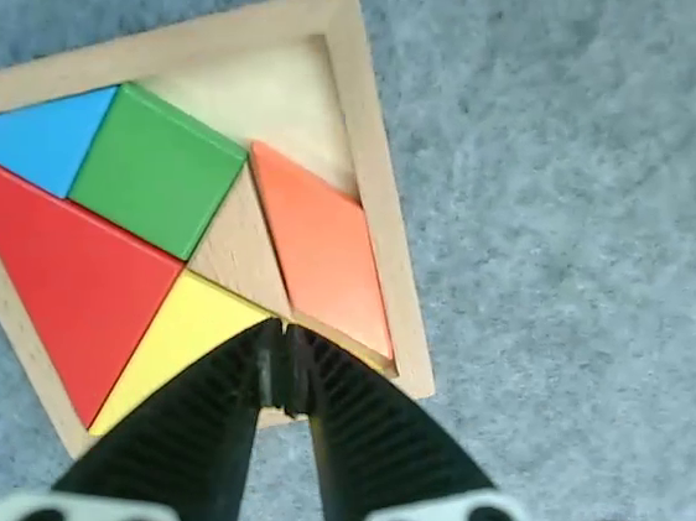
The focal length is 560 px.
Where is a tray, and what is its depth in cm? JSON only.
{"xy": [379, 186], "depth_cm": 14.9}
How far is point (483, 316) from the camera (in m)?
0.171
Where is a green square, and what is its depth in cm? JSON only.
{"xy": [155, 171], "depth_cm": 14.5}
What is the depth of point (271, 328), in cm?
12.0
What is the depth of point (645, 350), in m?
0.175
